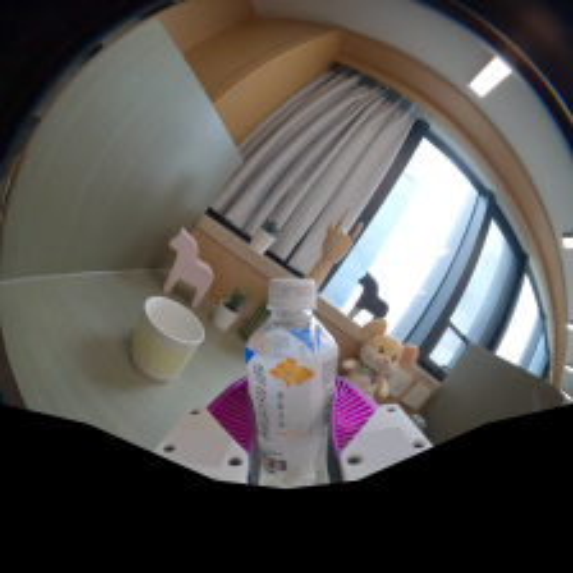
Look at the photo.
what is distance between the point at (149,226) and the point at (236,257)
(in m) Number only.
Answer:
0.262
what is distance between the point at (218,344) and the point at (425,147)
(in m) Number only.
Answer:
1.691
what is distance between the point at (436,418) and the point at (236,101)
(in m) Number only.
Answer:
1.395
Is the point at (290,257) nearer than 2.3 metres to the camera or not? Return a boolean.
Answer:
true
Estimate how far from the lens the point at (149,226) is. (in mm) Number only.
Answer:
417
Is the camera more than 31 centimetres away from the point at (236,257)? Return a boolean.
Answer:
true
